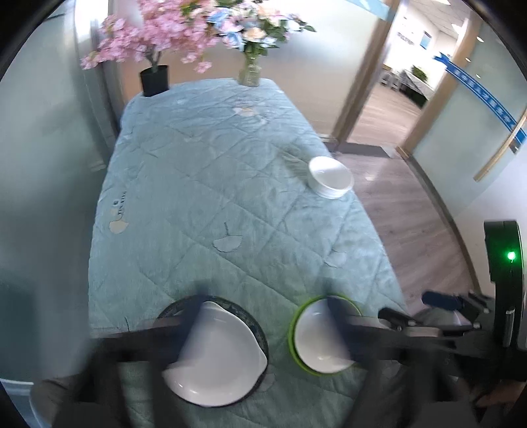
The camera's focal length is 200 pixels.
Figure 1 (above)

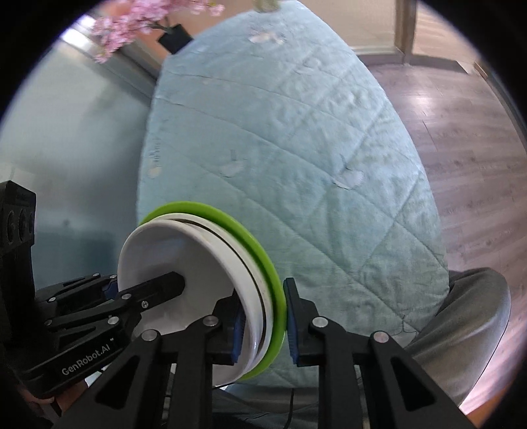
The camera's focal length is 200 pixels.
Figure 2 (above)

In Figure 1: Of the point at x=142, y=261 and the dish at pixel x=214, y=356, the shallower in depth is the dish at pixel x=214, y=356.
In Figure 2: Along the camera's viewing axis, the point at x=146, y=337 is 6.2 centimeters out.
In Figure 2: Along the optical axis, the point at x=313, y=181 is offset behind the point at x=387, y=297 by 6.3 centimeters.
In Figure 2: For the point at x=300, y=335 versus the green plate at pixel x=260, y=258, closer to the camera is the point at x=300, y=335.
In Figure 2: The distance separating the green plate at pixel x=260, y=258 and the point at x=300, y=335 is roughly 4.5 centimeters.
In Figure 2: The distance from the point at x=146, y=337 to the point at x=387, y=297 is 29.3 centimeters.
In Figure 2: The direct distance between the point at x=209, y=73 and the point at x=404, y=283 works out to 65.7 centimeters.
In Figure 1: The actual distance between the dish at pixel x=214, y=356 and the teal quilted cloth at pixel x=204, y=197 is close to 28.8 centimeters.
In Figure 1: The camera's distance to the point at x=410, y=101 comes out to 333.1 centimeters.
